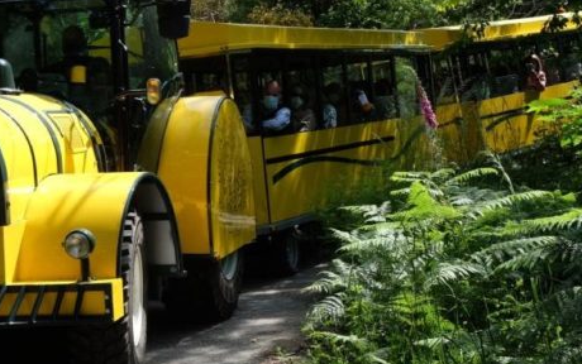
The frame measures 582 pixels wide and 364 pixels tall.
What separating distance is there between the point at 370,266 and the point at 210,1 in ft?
91.2

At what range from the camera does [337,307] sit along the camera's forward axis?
266 inches

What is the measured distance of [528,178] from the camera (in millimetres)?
10640

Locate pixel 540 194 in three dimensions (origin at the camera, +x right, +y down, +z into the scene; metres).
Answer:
(1.66, 0.08, 7.17)

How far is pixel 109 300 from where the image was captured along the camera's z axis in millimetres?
6018

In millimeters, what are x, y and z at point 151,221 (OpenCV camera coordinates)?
(-1009, 289, 7596)

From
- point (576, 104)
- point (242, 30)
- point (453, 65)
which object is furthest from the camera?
point (453, 65)

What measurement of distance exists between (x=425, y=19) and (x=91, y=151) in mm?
17395

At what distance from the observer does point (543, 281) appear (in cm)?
659

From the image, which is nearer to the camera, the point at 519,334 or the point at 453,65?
the point at 519,334

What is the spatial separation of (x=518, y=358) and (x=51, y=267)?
2779 millimetres

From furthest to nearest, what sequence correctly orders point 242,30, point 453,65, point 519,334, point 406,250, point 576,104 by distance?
point 453,65
point 242,30
point 576,104
point 406,250
point 519,334

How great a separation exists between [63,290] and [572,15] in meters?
5.08

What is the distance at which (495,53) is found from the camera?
1823cm

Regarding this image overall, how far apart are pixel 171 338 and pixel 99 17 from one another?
260cm

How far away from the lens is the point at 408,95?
51.3 ft

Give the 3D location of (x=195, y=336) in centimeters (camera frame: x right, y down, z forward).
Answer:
(-77, 124, 849)

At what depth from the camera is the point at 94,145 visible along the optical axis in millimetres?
7820

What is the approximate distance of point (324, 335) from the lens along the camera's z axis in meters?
6.73

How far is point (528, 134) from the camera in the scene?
18.5m

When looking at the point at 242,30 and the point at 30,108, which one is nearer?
the point at 30,108

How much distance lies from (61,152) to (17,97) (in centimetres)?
51
